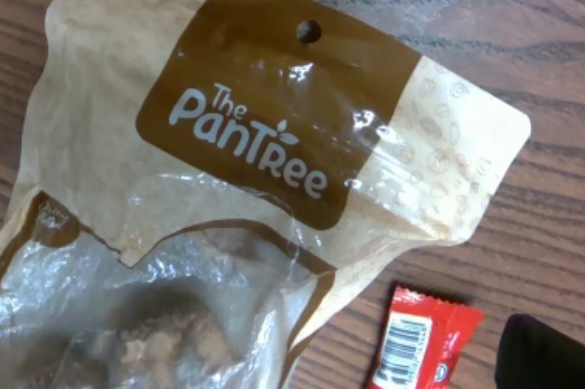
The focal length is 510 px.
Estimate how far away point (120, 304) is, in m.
0.18
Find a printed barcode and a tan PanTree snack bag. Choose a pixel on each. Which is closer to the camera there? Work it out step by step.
Printed barcode: at (407, 332), depth ~ 18.9 cm
Tan PanTree snack bag: at (259, 149), depth ~ 15.4 cm
Comparison: 15.4 < 18.9
Closer to the camera: tan PanTree snack bag
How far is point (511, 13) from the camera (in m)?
0.16
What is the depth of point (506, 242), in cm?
18.7
